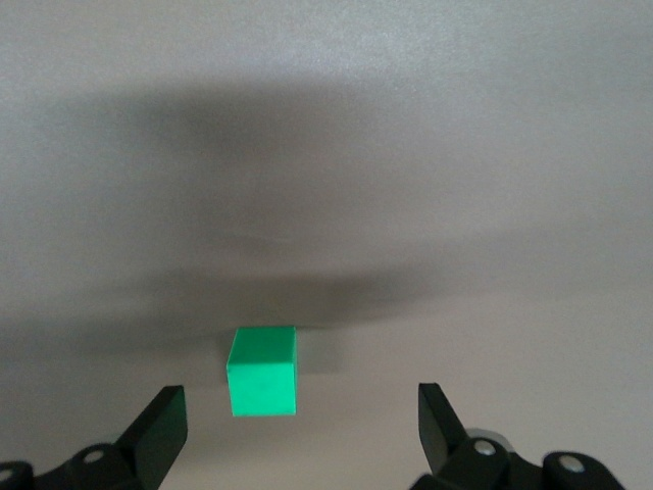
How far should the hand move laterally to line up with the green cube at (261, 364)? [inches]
left: 0.9 in
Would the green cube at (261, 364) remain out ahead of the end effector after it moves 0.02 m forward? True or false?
true
